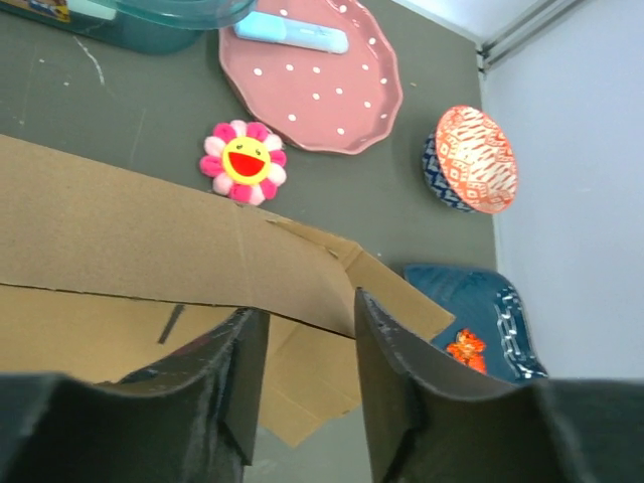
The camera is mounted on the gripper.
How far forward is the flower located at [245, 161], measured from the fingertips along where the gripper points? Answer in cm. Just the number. 17.7
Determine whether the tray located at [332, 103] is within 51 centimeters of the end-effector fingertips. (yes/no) yes
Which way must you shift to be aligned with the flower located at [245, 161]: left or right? left
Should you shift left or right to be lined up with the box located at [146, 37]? left
